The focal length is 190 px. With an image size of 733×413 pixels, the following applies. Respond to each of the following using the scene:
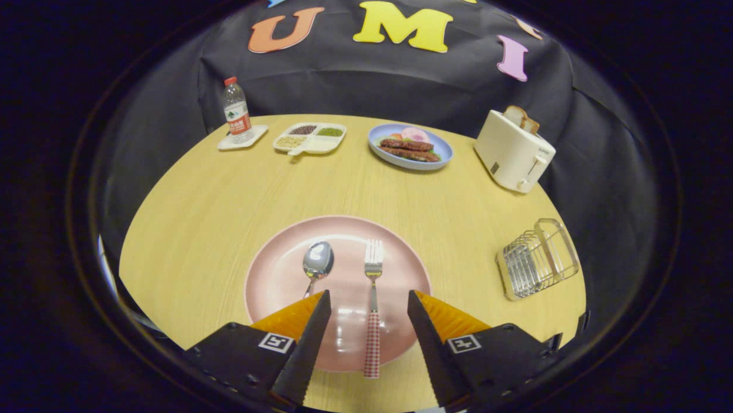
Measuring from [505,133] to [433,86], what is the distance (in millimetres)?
376

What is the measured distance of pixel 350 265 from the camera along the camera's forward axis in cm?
22.1

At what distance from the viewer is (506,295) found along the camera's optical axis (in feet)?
0.636

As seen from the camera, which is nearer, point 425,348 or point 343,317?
point 425,348

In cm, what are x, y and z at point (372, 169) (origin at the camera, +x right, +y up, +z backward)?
(1.2, 8.6, -37.2)

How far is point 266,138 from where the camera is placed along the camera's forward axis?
1.467 feet

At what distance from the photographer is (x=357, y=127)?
51.3cm

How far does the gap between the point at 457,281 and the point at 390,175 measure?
0.815 feet

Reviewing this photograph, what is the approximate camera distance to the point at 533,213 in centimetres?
32.6

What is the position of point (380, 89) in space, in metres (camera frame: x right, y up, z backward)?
(0.043, 0.489, -0.562)

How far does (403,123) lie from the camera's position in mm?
576

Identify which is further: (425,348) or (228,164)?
(228,164)

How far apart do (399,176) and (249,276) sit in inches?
12.45

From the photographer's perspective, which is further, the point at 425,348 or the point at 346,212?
the point at 346,212

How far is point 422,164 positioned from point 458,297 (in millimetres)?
281

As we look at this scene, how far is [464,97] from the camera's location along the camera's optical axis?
538 mm

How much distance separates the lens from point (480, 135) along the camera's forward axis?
1.506ft

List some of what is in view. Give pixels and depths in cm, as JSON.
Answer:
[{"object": "pink plate", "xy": [277, 273], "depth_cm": 19.5}, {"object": "fork", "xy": [373, 303], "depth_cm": 18.6}, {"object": "silver spoon", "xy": [317, 262], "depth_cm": 21.3}]
